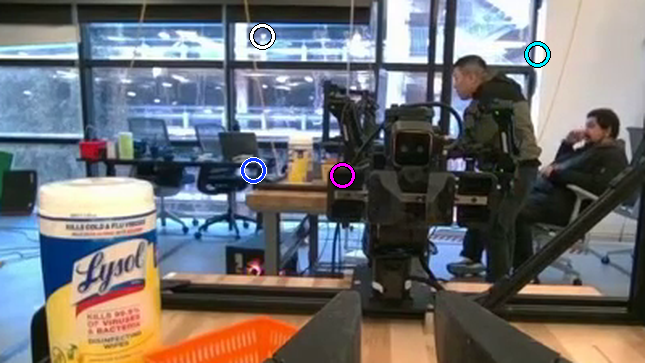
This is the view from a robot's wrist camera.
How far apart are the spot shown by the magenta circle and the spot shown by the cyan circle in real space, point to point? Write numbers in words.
Four hundred eighteen centimetres.

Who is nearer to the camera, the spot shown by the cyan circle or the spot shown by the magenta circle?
The spot shown by the magenta circle.

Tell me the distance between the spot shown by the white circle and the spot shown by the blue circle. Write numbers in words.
One hundred thirty centimetres.

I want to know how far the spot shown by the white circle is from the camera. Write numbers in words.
Four hundred seventy-eight centimetres.

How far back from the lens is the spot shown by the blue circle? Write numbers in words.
Four hundred twenty-six centimetres.

